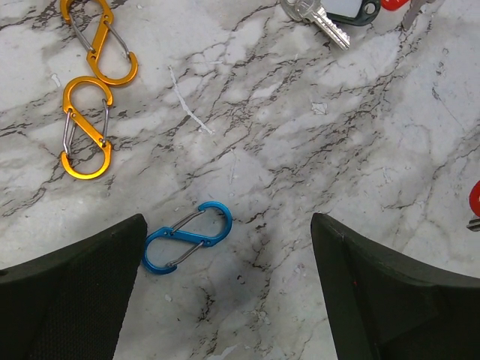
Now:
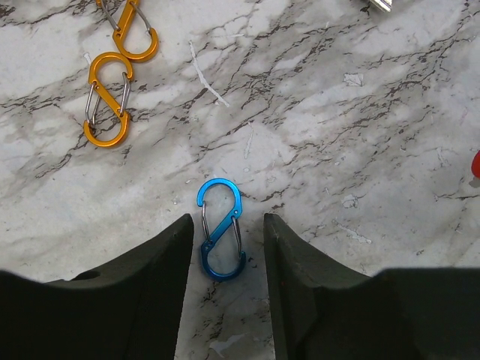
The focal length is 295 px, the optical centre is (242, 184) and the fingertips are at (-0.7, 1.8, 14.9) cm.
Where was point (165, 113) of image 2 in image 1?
[148, 141]
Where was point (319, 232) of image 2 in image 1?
[296, 246]
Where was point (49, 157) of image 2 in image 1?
[19, 193]
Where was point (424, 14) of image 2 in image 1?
[371, 52]
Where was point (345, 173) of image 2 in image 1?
[315, 193]
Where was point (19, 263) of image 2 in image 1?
out of view
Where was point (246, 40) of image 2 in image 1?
[225, 67]
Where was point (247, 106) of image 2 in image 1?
[229, 134]
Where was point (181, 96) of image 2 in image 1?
[164, 123]
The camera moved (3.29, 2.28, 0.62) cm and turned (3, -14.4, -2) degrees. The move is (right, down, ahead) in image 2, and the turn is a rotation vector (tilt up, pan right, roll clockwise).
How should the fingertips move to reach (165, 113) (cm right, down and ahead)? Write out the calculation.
Same point in image 1: (148, 141)
Lens distortion: small
Without the rotation = (148, 141) rotated by (-3, 14.4, 2) degrees = (227, 156)
Disparity in x = 227 - 165 = 62 px
Pixels from centre = 227 - 242 = -15 px
Depth = (focal length * move right - pixels from centre * move ahead) / disparity = (295 * 3.29 - (-15) * 0.62) / 62 = (970.55 - (-9.3)) / 62 = 979.85 / 62 = 15.8 cm
Right of the camera = (x - centre x) * depth / focal length = (165 - 242) * 15.8 / 295 = -4.1 cm
Down from the camera = (y - centre y) * depth / focal length = (113 - 184) * 15.8 / 295 = -3.8 cm
From the fingertips = (right, down, depth) - fingertips = (-4.1, -3.8, 15.8) - (-0.7, 1.8, 14.9) = (-3.4, -5.6, 0.9) cm
If I closed now, would that point be between the fingertips? no
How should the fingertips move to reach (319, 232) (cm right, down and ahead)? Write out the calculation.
Same point in image 1: (296, 246)
Lens distortion: small
Without the rotation = (296, 246) rotated by (-3, 14.4, 2) degrees = (377, 272)
Disparity in x = 377 - 319 = 58 px
Pixels from centre = 377 - 242 = 135 px
Depth = (focal length * move right - pixels from centre * move ahead) / disparity = (295 * 3.29 - 135 * 0.62) / 58 = (970.55 - 83.7) / 58 = 886.85 / 58 = 15.3 cm
Right of the camera = (x - centre x) * depth / focal length = (319 - 242) * 15.3 / 295 = 4.0 cm
Down from the camera = (y - centre y) * depth / focal length = (232 - 184) * 15.3 / 295 = 2.5 cm
From the fingertips = (right, down, depth) - fingertips = (4.0, 2.5, 15.3) - (-0.7, 1.8, 14.9) = (4.7, 0.7, 0.4) cm
If I closed now, would that point be between the fingertips? maybe
